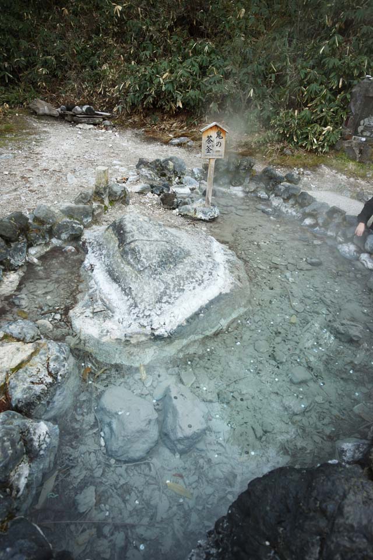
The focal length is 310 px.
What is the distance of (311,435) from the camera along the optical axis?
282 centimetres

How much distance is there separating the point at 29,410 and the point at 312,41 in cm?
1140

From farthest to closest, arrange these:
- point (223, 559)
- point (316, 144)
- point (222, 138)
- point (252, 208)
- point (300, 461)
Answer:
point (316, 144) > point (252, 208) > point (222, 138) > point (300, 461) > point (223, 559)

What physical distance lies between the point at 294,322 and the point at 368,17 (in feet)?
31.2

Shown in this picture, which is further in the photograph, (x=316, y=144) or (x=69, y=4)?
(x=69, y=4)

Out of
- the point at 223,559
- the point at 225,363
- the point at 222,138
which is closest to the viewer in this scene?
the point at 223,559

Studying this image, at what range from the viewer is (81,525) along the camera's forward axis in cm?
222

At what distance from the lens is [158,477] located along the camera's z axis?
8.28 ft

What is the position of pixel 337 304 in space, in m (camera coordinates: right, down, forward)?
(2.04, 0.33, 4.24)

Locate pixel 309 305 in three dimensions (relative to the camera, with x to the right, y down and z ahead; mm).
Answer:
(1641, 347, 4195)

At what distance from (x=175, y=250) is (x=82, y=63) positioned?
39.5 ft

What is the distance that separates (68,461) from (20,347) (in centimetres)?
112

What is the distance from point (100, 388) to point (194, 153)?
7597 mm

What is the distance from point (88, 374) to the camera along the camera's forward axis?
3.19m

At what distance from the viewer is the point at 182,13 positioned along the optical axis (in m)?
11.3

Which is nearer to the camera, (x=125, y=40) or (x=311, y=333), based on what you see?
(x=311, y=333)

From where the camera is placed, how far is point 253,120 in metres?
9.66

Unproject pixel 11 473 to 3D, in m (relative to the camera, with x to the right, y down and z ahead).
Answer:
(-1.21, 1.35, 2.18)

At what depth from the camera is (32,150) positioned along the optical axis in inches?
307

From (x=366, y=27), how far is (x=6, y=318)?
1085cm

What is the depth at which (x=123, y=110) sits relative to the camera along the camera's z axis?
11102 millimetres

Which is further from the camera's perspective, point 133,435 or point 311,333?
point 311,333

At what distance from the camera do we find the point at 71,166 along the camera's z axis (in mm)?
7129
